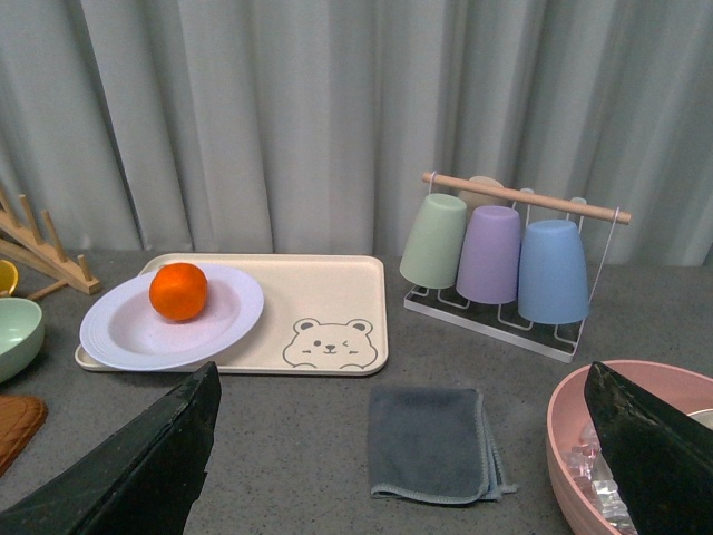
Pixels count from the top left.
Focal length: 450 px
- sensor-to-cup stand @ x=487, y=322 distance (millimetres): 603
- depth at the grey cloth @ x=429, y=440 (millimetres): 436
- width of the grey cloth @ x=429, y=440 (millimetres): 124
